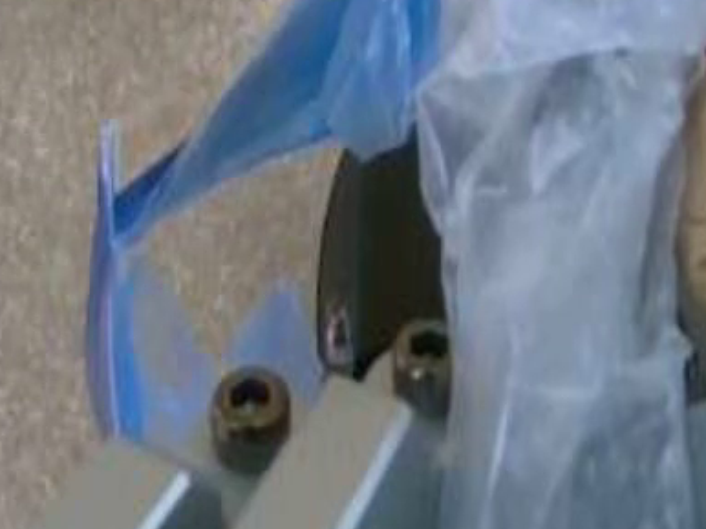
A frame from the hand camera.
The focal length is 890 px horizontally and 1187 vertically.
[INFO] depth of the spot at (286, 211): 0.467 meters.
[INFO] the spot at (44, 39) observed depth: 0.488 meters.
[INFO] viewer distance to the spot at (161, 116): 0.481 meters.
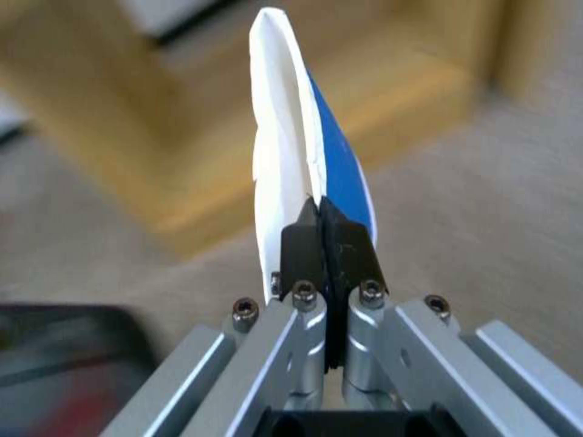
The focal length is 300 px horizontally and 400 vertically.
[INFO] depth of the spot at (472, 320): 0.492 meters.
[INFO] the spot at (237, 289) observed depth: 0.614 meters.
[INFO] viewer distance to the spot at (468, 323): 0.491 meters.
